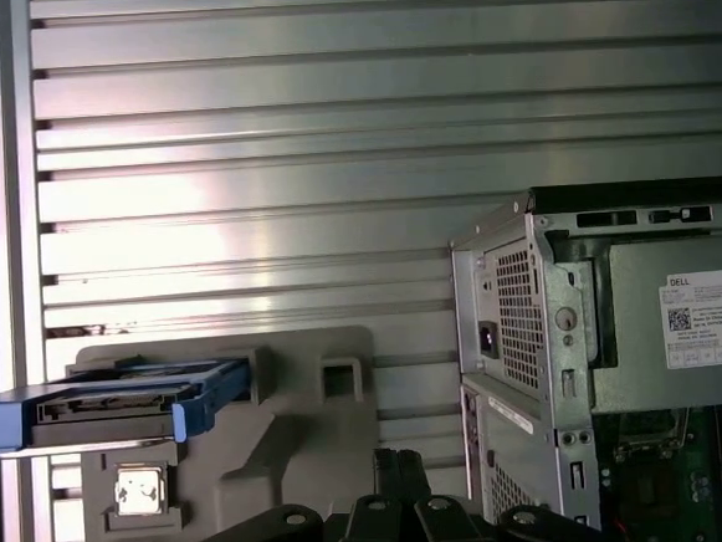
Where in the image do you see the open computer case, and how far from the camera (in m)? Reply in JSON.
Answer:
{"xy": [516, 300], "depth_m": 0.278}

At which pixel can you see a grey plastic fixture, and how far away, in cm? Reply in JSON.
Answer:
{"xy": [305, 448], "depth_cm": 36.1}

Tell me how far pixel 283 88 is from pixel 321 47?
0.044 metres

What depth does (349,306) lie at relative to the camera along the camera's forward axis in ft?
1.229

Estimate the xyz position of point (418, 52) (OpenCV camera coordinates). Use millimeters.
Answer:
(45, -172, 389)

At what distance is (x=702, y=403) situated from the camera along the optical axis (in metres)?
0.217

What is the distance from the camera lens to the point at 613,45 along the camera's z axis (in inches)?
15.49

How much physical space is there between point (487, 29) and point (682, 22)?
0.528 feet

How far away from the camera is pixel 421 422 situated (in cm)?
37.0

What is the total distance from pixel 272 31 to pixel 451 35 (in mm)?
141

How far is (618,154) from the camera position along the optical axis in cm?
38.8

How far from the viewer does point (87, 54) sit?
0.382m

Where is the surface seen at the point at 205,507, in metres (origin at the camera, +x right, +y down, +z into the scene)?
(-0.114, 0.173, 0.354)

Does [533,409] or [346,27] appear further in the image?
[346,27]

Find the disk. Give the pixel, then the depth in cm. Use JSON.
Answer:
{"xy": [118, 405], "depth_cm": 21.8}

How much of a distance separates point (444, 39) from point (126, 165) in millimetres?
267

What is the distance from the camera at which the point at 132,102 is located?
15.01 inches

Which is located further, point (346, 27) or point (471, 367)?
point (346, 27)

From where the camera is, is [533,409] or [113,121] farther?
[113,121]

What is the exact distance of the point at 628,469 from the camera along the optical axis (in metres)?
0.351
